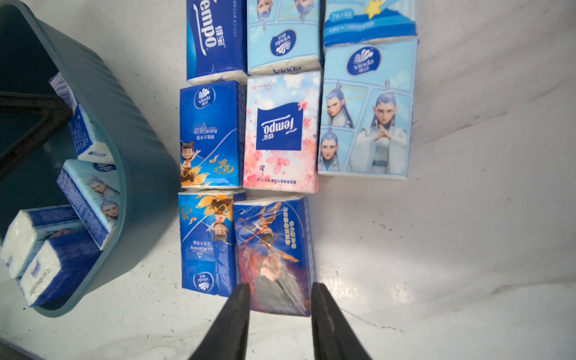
how far from the dark purple packet near (274, 248) are the gripper tips right now
Answer:
Around 4.2 cm
